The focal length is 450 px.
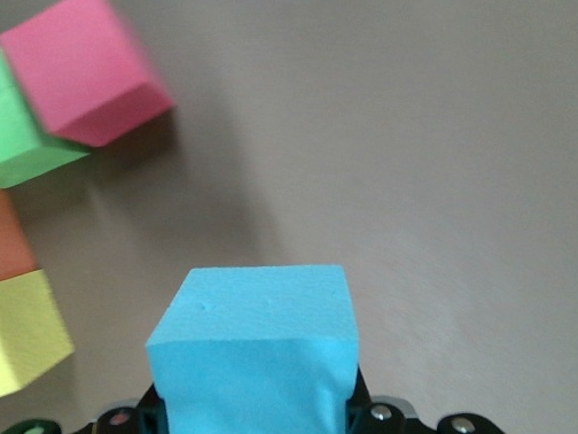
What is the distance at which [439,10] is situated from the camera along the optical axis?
11.24 inches

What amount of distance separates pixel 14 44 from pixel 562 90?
1.074ft

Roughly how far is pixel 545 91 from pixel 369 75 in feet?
0.39

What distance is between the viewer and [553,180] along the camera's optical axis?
0.29 metres

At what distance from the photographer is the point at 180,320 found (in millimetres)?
127

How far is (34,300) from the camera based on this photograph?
273 mm

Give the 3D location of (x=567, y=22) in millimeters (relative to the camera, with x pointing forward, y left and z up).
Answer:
(287, -185, 129)

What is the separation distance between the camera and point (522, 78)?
0.29 meters

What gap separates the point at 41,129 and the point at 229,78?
11.5 cm

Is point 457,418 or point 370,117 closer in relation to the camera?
point 457,418

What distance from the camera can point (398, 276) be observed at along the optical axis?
0.962 feet

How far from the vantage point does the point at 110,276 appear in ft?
0.96

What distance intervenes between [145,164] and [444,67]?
0.675 ft

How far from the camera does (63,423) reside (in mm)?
296

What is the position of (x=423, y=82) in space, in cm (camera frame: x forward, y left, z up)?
(28.7, -8.8, 8.8)

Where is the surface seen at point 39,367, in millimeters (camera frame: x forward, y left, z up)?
(257, 144, -87)

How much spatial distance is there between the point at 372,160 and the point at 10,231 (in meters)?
0.23

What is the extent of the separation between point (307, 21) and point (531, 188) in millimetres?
184

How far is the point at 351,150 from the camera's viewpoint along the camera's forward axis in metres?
0.29

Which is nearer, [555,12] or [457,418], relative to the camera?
[457,418]
